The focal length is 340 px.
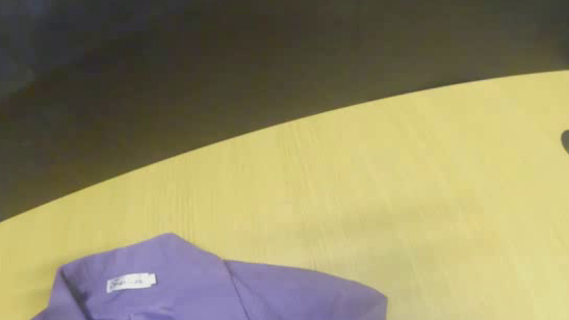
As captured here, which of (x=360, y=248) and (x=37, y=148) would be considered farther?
(x=37, y=148)

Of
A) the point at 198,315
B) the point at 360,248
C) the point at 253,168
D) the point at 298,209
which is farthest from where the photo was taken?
the point at 253,168

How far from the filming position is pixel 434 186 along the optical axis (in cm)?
29.6

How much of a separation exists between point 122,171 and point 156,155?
0.195 ft

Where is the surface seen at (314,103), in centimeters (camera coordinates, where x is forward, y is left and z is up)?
(38.6, -3.5, 7.6)

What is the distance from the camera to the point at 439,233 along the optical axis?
261 mm

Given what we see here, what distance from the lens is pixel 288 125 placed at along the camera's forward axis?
39.9 centimetres

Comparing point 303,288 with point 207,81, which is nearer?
point 303,288

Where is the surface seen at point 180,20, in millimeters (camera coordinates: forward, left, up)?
(268, 90, 147)

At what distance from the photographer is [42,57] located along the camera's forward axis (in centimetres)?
25.2

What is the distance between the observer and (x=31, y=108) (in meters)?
0.294

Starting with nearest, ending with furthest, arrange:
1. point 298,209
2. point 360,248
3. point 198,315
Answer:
point 198,315
point 360,248
point 298,209

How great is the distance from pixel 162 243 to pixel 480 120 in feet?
1.227

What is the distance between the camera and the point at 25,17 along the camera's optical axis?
21.3cm

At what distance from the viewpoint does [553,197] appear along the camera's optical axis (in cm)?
25.1

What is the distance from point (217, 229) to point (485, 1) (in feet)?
1.343

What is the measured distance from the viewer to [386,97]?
1.298 feet

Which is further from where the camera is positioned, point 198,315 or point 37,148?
point 37,148

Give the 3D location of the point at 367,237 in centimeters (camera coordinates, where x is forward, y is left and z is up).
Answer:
(27.5, -7.3, -7.4)

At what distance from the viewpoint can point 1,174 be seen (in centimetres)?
35.0

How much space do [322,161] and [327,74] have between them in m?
0.109

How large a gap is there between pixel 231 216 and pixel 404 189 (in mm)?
171

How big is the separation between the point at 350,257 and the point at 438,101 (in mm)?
248
